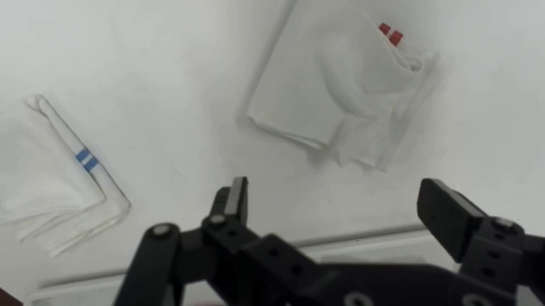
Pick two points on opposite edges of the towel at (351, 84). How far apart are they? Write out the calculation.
True size ≈ 17.2 cm
Endpoints: (274, 48), (413, 114)
Size in the image = √((413 - 274)² + (114 - 48)²) = 154 px
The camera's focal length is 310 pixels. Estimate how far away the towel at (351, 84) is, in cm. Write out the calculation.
Distance = focal length × true size / size in the image = 310 × 17.2 / 154 = 34.6 cm
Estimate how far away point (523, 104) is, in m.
0.345
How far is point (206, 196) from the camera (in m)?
0.413
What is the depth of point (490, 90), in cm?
34.0
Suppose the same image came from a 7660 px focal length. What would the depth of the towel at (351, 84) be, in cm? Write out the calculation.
Distance = focal length × true size / size in the image = 7660 × 17.2 / 154 = 855.5 cm
